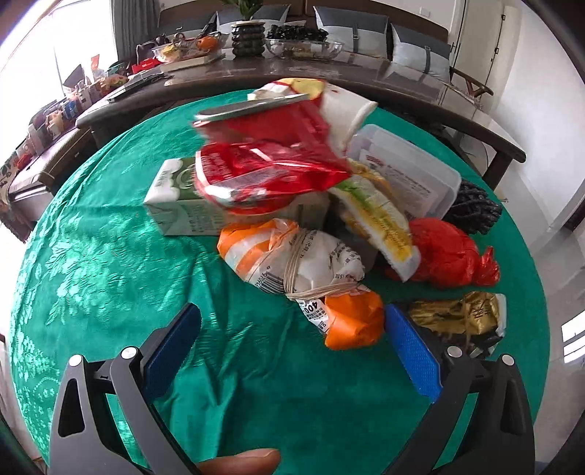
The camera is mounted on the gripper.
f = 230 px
Operator: Work out how much farther pixel x=151, y=131 lies from the camera than pixel x=357, y=395 does.
(1) 2 centimeters
(2) 8 centimeters
(3) 4 centimeters
(4) 15 centimeters
Robot: (4)
Operator: what is distance of the orange-and-white wrapper @ x=293, y=256 to the camera
(1) 6 centimeters
(2) 4 centimeters
(3) 19 centimeters
(4) 11 centimeters
Robot: (4)
Operator: What's the camera depth reading for pixel x=306, y=426?
(1) 20 centimeters
(2) 13 centimeters
(3) 6 centimeters
(4) 9 centimeters
Robot: (4)
Operator: Find the distance between pixel x=454, y=114 and the camera.
(1) 8 centimeters
(2) 33 centimeters
(3) 16 centimeters
(4) 70 centimeters
Robot: (2)
Operator: Tell me how far into the scene pixel x=192, y=357 sits, measured from the camera.
(1) 5 centimeters
(2) 45 centimeters
(3) 10 centimeters
(4) 22 centimeters
Robot: (3)
Operator: which is deeper pixel x=293, y=327 or pixel x=405, y=105
(1) pixel x=293, y=327
(2) pixel x=405, y=105
Robot: (2)
Operator: How far is pixel x=192, y=357 to the orange-and-white wrapper @ x=293, y=256?
(1) 2 centimeters
(2) 4 centimeters
(3) 8 centimeters
(4) 1 centimeter
Robot: (3)
